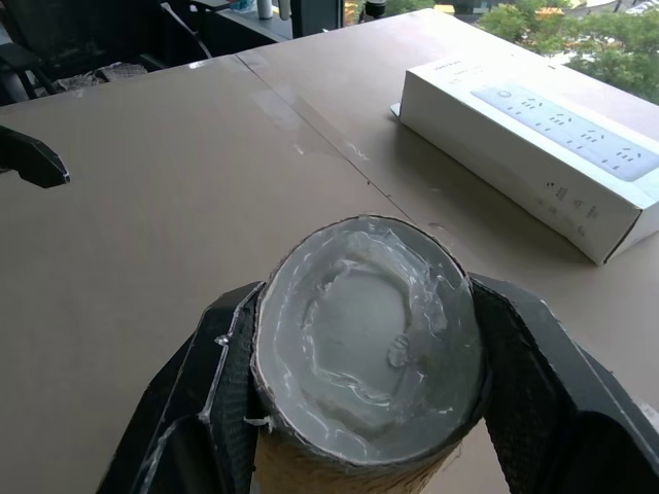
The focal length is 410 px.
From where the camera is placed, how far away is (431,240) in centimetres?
10.0

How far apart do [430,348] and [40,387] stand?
0.29 metres

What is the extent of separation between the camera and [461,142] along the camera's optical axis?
409mm

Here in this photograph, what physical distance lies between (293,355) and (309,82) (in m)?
0.53

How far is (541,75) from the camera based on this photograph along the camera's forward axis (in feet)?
1.75

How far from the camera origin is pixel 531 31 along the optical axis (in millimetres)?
1002

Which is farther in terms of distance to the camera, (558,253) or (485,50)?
(485,50)

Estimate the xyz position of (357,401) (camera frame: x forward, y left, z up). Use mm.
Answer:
(80, -7, -31)

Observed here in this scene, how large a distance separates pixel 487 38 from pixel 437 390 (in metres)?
0.71

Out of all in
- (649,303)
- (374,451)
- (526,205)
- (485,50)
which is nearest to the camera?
(374,451)

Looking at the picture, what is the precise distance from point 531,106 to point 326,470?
1.233 feet

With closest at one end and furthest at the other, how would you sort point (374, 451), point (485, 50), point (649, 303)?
point (374, 451) < point (649, 303) < point (485, 50)

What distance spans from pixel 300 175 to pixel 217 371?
360mm

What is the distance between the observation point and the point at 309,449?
0.07m

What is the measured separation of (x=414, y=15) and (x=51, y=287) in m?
0.72

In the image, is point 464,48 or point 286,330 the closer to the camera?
point 286,330

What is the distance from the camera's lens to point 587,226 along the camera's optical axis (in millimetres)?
323

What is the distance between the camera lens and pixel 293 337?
8.7 centimetres

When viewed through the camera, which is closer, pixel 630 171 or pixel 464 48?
pixel 630 171

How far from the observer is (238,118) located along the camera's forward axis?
493 millimetres

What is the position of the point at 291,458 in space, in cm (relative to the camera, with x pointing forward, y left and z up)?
(8.1, 0.6, -4.2)

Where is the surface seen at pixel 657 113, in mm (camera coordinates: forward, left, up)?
(466, -388, 156)

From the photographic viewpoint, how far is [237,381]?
0.07 meters
